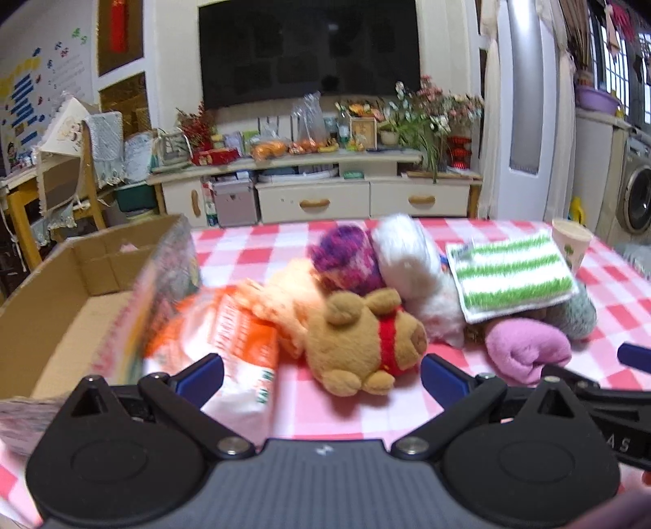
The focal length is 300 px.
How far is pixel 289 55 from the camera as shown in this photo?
1.236m

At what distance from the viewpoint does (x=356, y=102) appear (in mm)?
1422

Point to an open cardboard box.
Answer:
[61,301]

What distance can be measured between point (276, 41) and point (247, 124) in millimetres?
507

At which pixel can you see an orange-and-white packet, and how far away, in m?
[236, 346], 0.211 m

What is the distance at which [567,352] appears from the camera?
211 millimetres

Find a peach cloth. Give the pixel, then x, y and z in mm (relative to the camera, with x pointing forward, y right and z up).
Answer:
(285, 297), at (258, -33, -11)

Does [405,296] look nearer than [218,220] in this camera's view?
Yes

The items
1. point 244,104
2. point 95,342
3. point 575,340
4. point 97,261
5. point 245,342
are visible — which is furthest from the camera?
point 244,104

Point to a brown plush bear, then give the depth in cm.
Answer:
(362, 342), 22.2 cm

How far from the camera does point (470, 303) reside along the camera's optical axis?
0.251 metres

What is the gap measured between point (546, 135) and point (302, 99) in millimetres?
1215

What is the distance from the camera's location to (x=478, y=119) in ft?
4.266

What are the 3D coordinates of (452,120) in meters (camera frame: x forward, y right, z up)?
(1.325, 0.672, 0.862)

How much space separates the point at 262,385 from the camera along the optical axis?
199 mm

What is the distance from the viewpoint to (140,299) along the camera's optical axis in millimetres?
204

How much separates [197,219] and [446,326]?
4.845 ft

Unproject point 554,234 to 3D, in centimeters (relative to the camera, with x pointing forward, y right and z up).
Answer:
(32.8, 32.0, 6.9)

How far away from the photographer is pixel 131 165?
144.9 centimetres

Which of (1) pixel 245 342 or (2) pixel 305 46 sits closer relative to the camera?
(1) pixel 245 342

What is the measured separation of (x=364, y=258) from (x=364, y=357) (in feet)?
0.295
